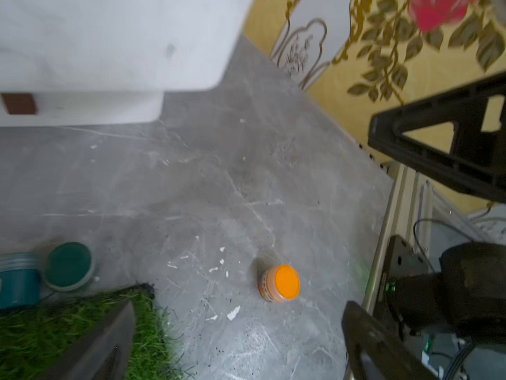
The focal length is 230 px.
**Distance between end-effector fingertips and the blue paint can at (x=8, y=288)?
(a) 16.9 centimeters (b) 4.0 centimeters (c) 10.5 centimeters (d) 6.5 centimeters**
a

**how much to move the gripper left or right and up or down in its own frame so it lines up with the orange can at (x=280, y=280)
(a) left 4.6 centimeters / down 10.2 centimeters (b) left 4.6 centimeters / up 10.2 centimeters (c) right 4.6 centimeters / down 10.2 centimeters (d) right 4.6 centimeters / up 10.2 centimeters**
c

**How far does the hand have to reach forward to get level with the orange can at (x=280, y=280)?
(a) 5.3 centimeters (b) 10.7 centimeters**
b

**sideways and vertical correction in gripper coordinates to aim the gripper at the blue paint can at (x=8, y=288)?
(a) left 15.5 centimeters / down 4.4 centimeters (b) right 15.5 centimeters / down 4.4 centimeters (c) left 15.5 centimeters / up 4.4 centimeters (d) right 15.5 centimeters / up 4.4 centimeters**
a

